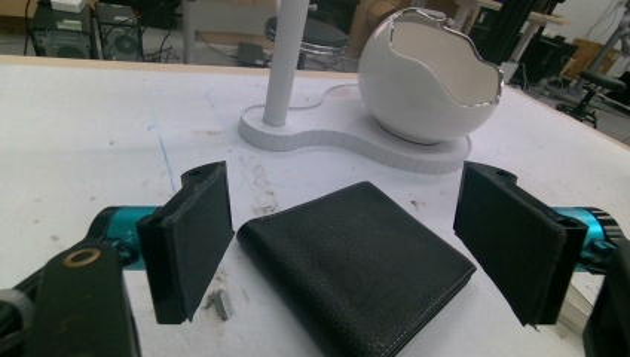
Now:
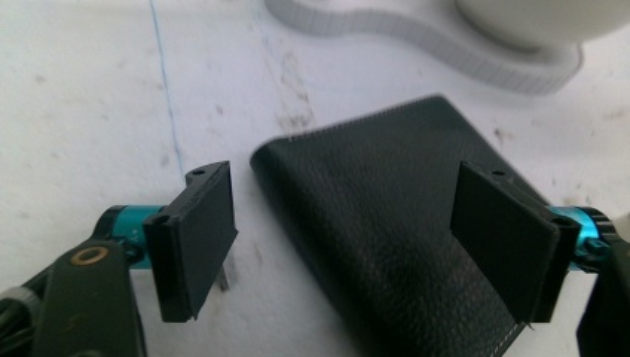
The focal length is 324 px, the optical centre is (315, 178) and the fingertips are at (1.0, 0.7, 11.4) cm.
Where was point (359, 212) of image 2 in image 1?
[311, 259]
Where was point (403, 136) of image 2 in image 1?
[341, 209]
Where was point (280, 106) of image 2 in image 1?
[254, 200]
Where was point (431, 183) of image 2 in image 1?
[361, 239]
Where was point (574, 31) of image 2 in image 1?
[459, 130]
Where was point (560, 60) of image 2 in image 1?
[454, 148]
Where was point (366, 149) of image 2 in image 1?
[314, 220]
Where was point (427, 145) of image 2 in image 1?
[357, 215]
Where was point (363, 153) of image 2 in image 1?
[312, 223]
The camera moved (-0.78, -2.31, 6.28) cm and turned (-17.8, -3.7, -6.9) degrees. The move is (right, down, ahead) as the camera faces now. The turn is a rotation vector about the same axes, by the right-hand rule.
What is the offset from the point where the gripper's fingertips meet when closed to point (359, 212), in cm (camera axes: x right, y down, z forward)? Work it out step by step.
Same point in image 1: (311, 259)
Lens distortion: small
Without the rotation = (311, 259) rotated by (17.8, 3.7, 6.9) degrees = (328, 157)
Disparity in y = 157 - 212 = -55 px
Pixels from centre = 157 - 178 = -21 px
Depth = (focal length · move down - pixels from centre · move ahead) / disparity = (324 · (-2.31) - (-21) · 6.28) / (-55) = (-748.44 - (-131.88)) / (-55) = -616.56 / (-55) = 11.2 cm
Right of the camera = (x - centre x) · depth / focal length = (359 - 315) · 11.2 / 324 = 1.5 cm
Down from the camera = (y - centre y) · depth / focal length = (212 - 178) · 11.2 / 324 = 1.2 cm
Offset = (right, down, depth) - fingertips = (1.5, 1.2, 11.2) - (1.0, 0.7, 11.4) = (0.5, 0.5, -0.2) cm
Between the fingers? yes
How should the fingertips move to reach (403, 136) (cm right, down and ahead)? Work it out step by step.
Same point in image 1: (341, 209)
Lens distortion: small
Without the rotation = (341, 209) rotated by (17.8, 3.7, 6.9) degrees = (365, 112)
Disparity in x = 365 - 403 = -38 px
Pixels from centre = 365 - 315 = 50 px
Depth = (focal length · move right - pixels from centre · move ahead) / disparity = (324 · (-0.78) - 50 · 6.28) / (-38) = (-252.72 - 314) / (-38) = -566.72 / (-38) = 14.9 cm
Right of the camera = (x - centre x) · depth / focal length = (403 - 315) · 14.9 / 324 = 4.0 cm
Down from the camera = (y - centre y) · depth / focal length = (136 - 178) · 14.9 / 324 = -1.9 cm
Offset = (right, down, depth) - fingertips = (4.0, -1.9, 14.9) - (1.0, 0.7, 11.4) = (3.0, -2.6, 3.5) cm
Between the fingers? no
